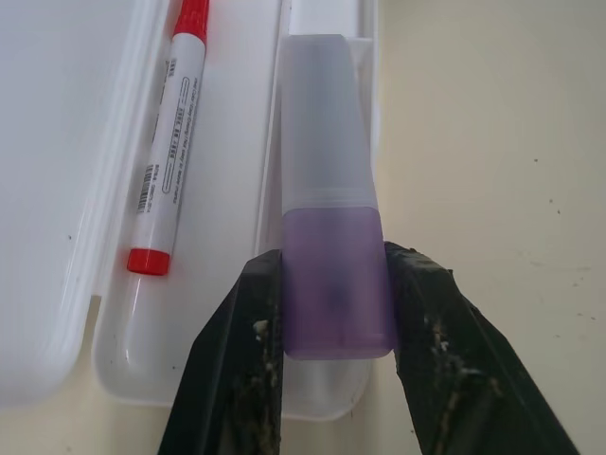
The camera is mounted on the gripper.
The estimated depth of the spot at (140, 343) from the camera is 13 cm.
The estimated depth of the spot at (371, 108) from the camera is 14 cm.
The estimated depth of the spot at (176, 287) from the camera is 14 cm.
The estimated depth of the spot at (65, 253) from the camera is 14 cm.
